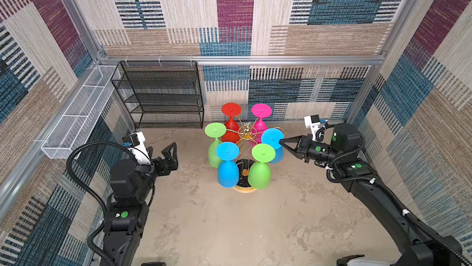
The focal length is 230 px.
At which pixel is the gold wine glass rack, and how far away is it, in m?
(244, 165), 0.943 m
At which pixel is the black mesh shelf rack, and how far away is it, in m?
(163, 94), 1.124 m
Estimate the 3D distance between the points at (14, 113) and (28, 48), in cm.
19.4
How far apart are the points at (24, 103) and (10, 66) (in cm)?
9.8
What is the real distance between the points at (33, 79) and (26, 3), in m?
0.21
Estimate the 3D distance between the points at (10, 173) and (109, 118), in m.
0.51
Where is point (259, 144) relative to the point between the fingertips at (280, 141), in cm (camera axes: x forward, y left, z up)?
-0.1, 6.8, -0.8
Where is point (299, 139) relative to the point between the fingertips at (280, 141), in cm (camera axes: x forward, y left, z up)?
-4.4, -5.3, 0.7
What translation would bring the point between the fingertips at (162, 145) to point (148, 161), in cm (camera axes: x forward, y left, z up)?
-9.2, 1.1, -4.3
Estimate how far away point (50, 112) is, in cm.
71.0
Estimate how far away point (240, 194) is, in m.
0.97
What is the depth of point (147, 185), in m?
0.58
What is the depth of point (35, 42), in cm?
65.4
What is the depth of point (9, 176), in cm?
56.6
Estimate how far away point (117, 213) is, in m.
0.51
